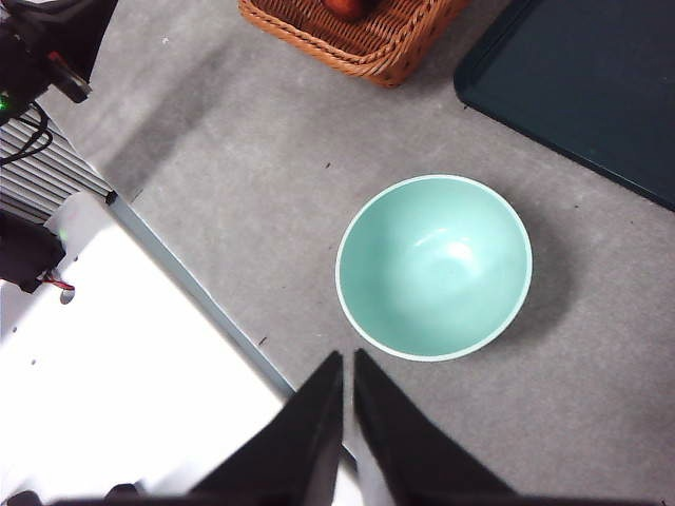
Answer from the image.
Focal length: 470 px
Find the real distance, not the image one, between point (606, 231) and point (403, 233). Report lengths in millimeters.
approx. 132 millimeters

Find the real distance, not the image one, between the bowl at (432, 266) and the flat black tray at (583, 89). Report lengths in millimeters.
approx. 169 millimeters

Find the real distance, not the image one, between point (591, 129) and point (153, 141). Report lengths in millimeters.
approx. 413 millimeters

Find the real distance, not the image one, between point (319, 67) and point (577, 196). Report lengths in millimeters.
approx. 263 millimeters

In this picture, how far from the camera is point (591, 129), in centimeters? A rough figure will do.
approx. 33 centimeters

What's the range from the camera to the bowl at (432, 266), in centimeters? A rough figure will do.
approx. 34 centimeters

